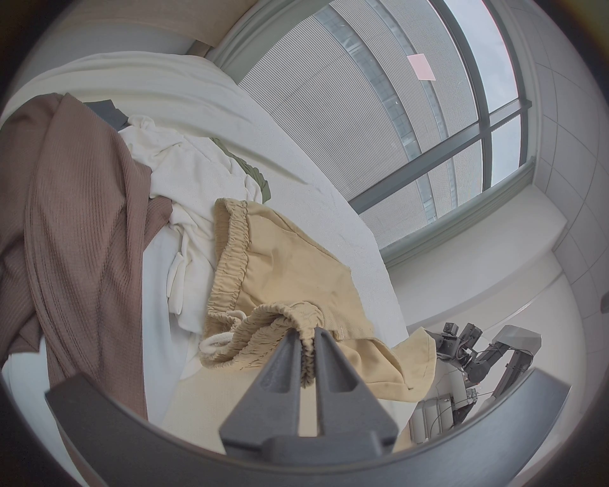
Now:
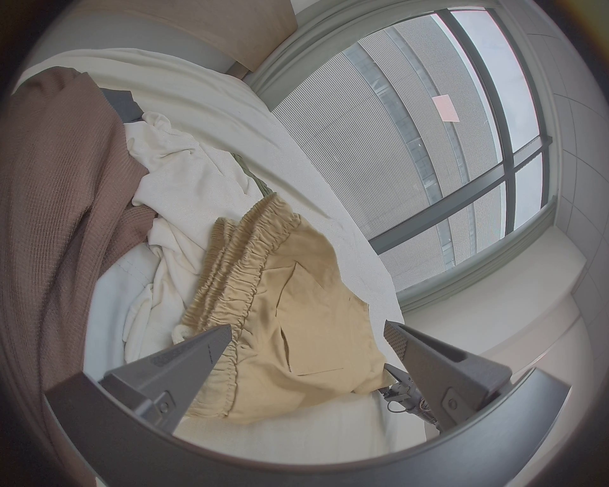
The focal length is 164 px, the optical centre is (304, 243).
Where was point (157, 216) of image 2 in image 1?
[172, 202]
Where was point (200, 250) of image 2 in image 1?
[209, 223]
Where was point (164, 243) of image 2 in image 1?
[183, 221]
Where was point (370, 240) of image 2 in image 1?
[350, 200]
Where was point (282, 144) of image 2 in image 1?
[253, 117]
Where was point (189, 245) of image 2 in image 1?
[201, 220]
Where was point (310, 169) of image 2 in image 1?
[283, 138]
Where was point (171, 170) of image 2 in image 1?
[170, 165]
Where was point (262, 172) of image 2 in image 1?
[240, 150]
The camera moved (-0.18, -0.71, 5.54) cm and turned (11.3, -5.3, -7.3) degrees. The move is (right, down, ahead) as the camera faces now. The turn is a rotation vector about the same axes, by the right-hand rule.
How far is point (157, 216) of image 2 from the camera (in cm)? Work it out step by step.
Match in image 1: (172, 202)
Lens distortion: too large to triangulate
Depth ≈ 10.1 cm
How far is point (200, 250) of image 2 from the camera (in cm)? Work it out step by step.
Match in image 1: (209, 223)
Lens distortion: too large to triangulate
Depth ≈ 12.0 cm
